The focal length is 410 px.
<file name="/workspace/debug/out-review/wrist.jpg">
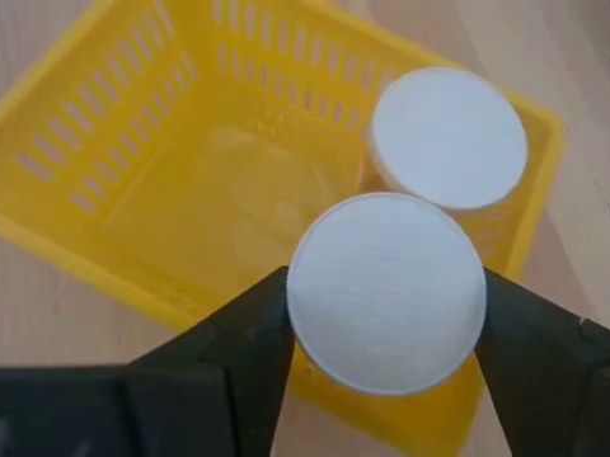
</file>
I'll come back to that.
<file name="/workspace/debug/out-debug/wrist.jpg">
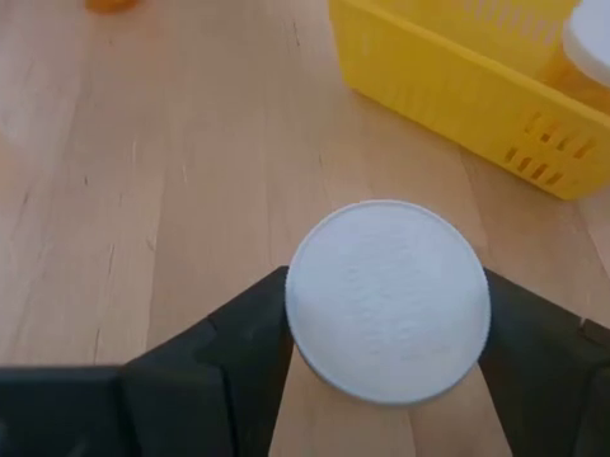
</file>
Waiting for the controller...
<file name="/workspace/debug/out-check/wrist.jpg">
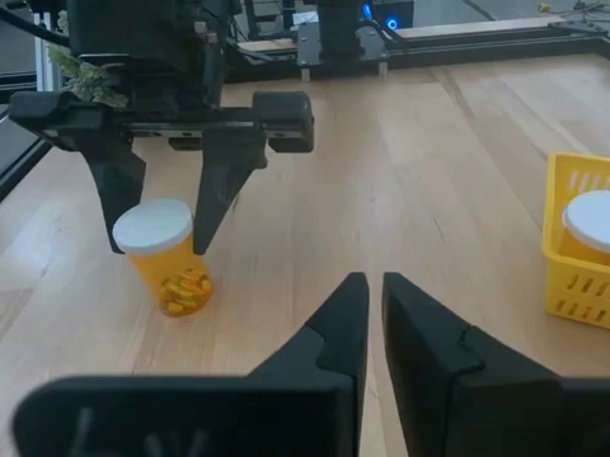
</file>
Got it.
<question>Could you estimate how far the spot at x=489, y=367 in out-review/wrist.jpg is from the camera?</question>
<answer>Maybe 8.7 cm.</answer>
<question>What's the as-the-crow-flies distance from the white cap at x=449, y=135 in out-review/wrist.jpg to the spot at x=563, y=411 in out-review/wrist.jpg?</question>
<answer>roughly 7.2 cm</answer>
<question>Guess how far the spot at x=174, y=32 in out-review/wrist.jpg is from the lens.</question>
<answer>16.2 cm, roughly.</answer>
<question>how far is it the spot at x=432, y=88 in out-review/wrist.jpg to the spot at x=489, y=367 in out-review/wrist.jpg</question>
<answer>I'd say 7.7 cm.</answer>
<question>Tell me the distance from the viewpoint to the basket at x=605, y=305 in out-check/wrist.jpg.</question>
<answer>That's 21.1 cm.</answer>
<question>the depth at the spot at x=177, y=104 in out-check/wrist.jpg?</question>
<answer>The depth is 25.7 cm.</answer>
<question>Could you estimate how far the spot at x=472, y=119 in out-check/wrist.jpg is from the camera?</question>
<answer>Depth: 44.0 cm.</answer>
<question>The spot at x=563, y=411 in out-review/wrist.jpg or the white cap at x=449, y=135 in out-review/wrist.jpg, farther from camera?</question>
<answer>That would be the white cap at x=449, y=135 in out-review/wrist.jpg.</answer>
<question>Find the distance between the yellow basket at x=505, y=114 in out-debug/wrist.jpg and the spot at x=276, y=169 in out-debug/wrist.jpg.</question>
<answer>10.0 cm or so.</answer>
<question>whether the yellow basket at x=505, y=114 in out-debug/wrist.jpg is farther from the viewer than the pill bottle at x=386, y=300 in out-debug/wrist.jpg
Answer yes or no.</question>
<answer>yes</answer>
